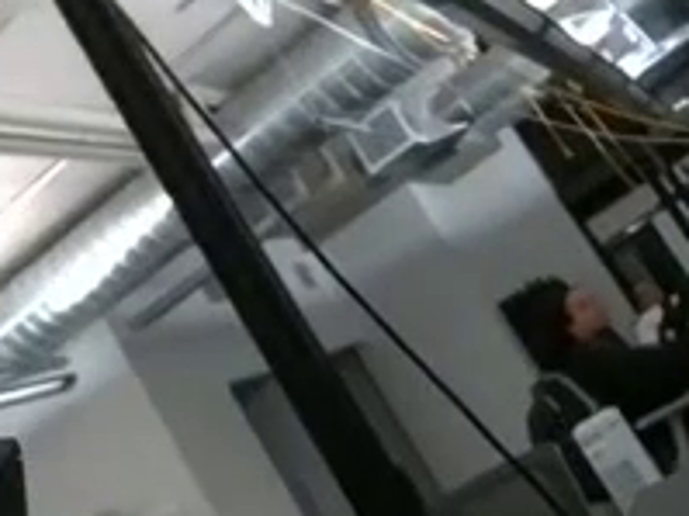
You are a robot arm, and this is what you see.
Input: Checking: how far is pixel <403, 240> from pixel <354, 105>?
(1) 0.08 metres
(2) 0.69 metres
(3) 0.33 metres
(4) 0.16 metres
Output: 2
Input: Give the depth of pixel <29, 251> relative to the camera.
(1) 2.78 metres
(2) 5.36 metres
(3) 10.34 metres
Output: 2
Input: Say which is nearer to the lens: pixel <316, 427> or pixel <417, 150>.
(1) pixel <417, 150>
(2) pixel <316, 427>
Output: 2
